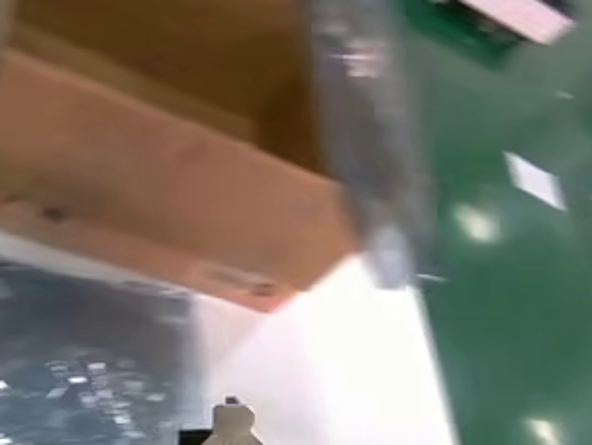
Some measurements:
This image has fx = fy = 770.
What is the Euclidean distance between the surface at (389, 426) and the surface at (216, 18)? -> 39.3 centimeters
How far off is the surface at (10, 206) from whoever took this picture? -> 52.1 centimeters
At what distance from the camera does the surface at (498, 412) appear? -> 209.4 centimeters
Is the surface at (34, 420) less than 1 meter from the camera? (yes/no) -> yes
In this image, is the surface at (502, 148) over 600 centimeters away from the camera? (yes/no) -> no
